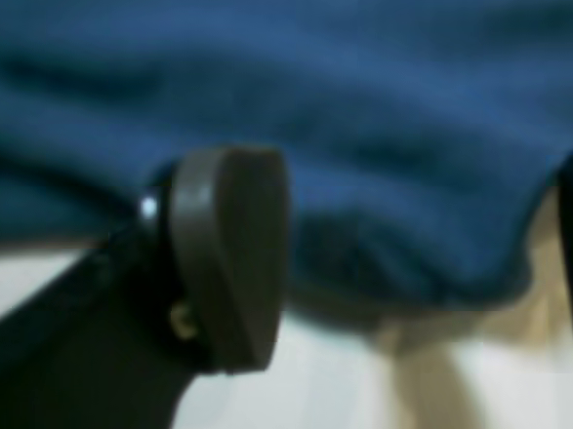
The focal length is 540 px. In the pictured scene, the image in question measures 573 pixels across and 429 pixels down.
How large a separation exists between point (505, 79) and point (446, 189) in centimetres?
3.3

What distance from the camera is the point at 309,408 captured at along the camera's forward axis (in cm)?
15.8

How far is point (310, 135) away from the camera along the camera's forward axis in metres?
0.14

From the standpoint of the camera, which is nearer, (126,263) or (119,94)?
(126,263)

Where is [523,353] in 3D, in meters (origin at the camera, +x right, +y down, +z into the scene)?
(0.065, 0.039, 0.138)

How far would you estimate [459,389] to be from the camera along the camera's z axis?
0.14 metres

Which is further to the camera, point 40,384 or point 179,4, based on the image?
point 179,4

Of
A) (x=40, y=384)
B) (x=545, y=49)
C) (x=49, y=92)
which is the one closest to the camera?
(x=40, y=384)

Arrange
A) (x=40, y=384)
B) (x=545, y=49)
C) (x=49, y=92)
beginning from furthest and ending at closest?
(x=49, y=92) > (x=545, y=49) > (x=40, y=384)

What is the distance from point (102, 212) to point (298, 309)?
60 millimetres

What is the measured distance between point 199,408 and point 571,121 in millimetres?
134

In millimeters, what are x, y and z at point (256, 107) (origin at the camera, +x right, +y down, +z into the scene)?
(-7, -28, 148)

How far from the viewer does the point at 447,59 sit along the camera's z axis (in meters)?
0.14

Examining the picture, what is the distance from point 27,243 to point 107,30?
6.4 cm

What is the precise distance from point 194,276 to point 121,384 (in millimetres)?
17

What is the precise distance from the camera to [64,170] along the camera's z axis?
0.16 m

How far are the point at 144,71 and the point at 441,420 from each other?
0.413ft

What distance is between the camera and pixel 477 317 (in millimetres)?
143

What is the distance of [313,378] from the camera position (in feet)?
0.52

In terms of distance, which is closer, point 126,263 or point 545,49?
point 126,263

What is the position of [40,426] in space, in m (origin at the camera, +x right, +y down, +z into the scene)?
(-0.026, 0.023, 0.066)

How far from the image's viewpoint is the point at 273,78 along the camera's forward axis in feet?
0.47

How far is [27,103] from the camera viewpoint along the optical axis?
0.17 metres
